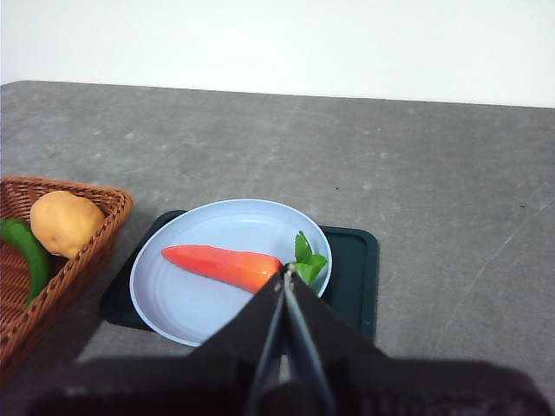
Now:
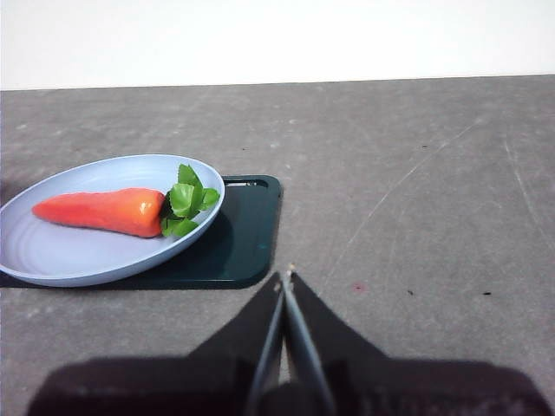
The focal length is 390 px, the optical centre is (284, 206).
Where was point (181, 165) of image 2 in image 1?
[297, 236]
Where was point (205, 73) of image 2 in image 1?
[294, 83]
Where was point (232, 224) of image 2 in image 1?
[335, 288]
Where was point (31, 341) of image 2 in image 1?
hidden
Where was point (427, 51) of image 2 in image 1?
[531, 80]
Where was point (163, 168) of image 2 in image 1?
[270, 215]
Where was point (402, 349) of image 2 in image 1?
out of view
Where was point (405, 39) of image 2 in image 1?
[509, 66]
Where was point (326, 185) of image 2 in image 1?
[422, 248]
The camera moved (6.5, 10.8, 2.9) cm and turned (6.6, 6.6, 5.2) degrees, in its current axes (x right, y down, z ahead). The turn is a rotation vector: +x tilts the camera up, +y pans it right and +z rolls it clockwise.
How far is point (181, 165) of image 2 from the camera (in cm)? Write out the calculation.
Match in image 1: (297, 236)
Lens distortion: small
Without the rotation = (297, 236) rotated by (-6.6, -6.6, -5.2) degrees = (257, 283)
Shift in y = 283 - 165 = 118 px
Pixels from centre = 283 - 206 = 77 px
Depth = (focal length · move down - pixels from centre · move ahead) / shift = (390 · 10.8 - 77 · 2.9) / 118 = (4212 - 223.3) / 118 = 3988.7 / 118 = 33.8 cm
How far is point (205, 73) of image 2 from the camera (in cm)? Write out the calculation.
Match in image 1: (294, 83)
Lens distortion: small
Without the rotation = (294, 83) rotated by (-6.6, -6.6, -5.2) degrees = (240, 132)
Shift in y = 132 - 73 = 59 px
Pixels from centre = 132 - 206 = -74 px
Depth = (focal length · move down - pixels from centre · move ahead) / shift = (390 · 10.8 - (-74) · 2.9) / 59 = (4212 - (-214.6)) / 59 = 4426.6 / 59 = 75.0 cm
